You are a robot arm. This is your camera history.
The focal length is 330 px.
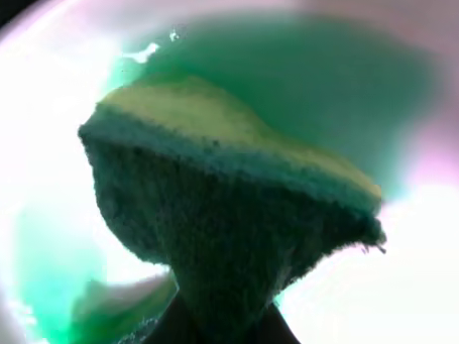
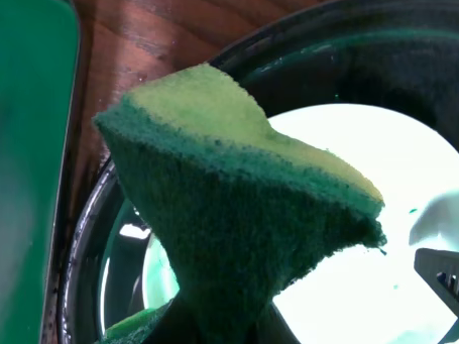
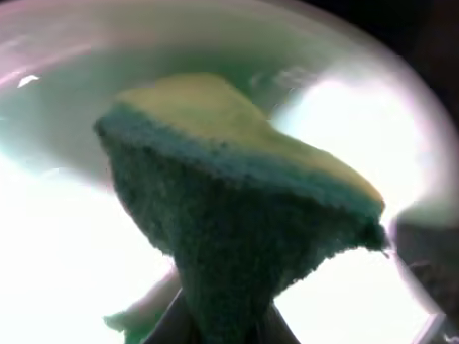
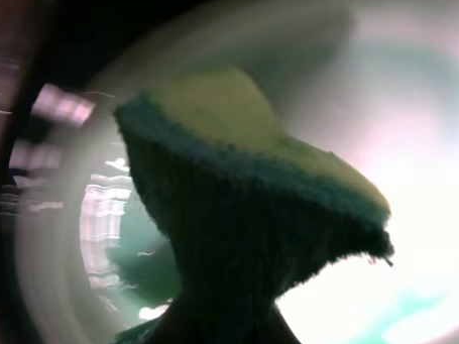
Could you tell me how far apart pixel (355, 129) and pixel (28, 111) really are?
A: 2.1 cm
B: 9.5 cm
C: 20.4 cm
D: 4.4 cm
B: 9.5 cm
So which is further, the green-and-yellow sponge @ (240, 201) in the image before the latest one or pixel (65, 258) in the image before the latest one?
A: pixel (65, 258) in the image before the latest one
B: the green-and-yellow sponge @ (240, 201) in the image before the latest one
A: pixel (65, 258) in the image before the latest one
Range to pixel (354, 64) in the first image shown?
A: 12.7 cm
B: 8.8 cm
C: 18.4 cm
B: 8.8 cm
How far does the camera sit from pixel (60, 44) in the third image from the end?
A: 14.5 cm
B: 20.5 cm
A: 14.5 cm
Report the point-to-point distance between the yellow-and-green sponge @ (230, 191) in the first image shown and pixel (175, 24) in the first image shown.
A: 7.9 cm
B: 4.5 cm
B: 4.5 cm
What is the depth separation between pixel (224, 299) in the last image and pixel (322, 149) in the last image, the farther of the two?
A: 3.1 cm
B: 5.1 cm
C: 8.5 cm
A: 3.1 cm
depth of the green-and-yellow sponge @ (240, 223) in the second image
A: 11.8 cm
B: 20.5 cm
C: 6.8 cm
C: 6.8 cm
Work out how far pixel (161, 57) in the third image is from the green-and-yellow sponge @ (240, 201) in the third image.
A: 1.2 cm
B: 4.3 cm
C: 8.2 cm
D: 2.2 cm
B: 4.3 cm
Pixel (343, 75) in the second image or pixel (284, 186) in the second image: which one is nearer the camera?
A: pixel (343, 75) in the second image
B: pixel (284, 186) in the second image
B: pixel (284, 186) in the second image
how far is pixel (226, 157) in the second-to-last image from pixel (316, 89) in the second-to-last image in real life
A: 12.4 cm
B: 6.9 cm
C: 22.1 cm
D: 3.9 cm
D: 3.9 cm
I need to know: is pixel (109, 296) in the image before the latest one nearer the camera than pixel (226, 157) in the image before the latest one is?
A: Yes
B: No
B: No
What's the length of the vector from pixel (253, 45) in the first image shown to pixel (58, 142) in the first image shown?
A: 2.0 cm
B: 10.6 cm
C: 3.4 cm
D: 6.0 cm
D: 6.0 cm
